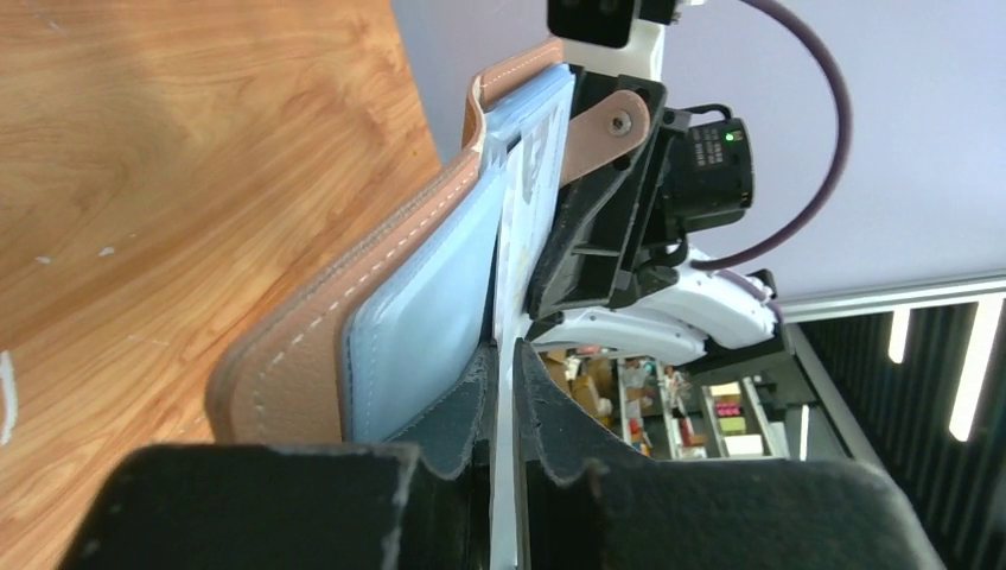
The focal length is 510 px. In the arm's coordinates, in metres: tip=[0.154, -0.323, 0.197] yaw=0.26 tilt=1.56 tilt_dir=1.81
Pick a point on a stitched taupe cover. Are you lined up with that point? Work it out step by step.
Stitched taupe cover: at (356, 285)
Going straight down, the gripper lands at: (37, 424)
Error right in the image: about -0.074 m (as if seen from straight overhead; perspective puts the point's pixel right of the landing spot)
Error up in the image: about -0.032 m (as if seen from straight overhead; perspective puts the point's pixel above the landing spot)
Image right, in the arm's axes = (cos(yaw), sin(yaw)) = (cos(0.26), sin(0.26)) = (0.966, 0.257)
Image up, in the arm's axes = (-sin(yaw), cos(yaw)) = (-0.257, 0.966)
Move = error right * image right + error up * image up = -0.074 * (0.966, 0.257) + (-0.032) * (-0.257, 0.966) = (-0.063, -0.050) m
New position = tip + move = (0.154, -0.323) + (-0.063, -0.050) = (0.091, -0.373) m
Distance to move = sqrt((-0.063)^2 + (-0.050)^2) = 0.080 m
Lined up (within 0.02 m)? 0.080 >= 0.02, so no
